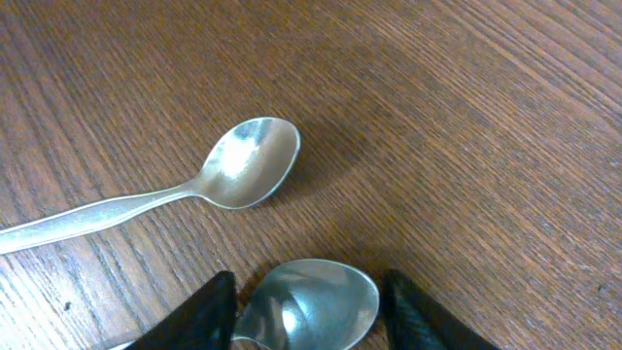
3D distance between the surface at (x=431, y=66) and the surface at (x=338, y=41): 1.4 inches.
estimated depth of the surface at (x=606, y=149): 4.2 inches.
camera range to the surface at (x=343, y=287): 3.6 inches.
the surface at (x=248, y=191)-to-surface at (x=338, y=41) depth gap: 1.0 inches.
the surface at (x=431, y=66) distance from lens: 4.6 inches.
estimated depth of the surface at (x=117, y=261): 4.2 inches.
